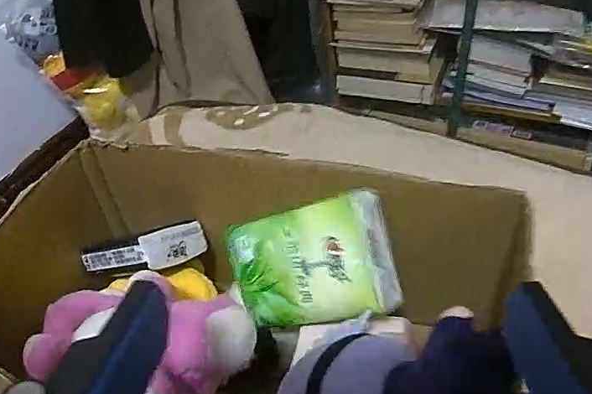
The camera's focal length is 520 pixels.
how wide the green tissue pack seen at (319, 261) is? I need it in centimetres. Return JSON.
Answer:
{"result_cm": 5.2}
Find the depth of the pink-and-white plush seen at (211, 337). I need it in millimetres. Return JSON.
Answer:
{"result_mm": 211}
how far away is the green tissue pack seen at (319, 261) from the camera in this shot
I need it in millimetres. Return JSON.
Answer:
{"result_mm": 219}
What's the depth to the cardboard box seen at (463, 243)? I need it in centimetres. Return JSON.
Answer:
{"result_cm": 23.6}
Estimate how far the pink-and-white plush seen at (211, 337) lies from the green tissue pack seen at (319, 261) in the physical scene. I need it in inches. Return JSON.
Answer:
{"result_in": 2.3}
